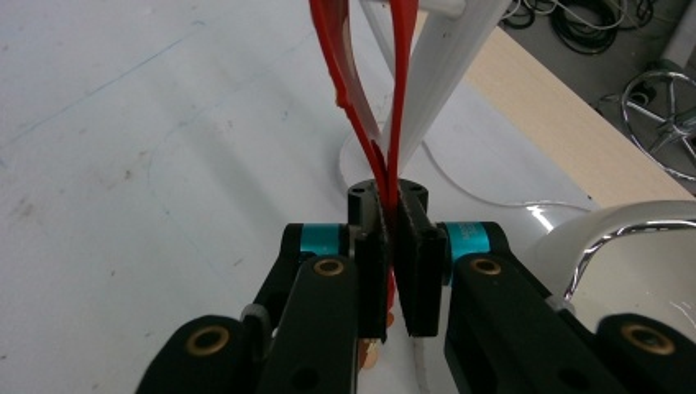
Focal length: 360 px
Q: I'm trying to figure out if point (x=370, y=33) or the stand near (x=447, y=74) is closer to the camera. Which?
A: The stand near (x=447, y=74) is the nearer one.
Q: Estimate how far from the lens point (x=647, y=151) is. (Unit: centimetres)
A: Estimated at 95.4cm.
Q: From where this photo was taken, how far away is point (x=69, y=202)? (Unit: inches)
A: Point (x=69, y=202) sits about 7.7in away.
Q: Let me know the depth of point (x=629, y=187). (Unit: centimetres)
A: I'd estimate 22.1cm.
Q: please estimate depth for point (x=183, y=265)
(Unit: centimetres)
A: Point (x=183, y=265) sits about 19.2cm away.
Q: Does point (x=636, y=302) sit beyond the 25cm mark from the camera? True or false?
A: False.
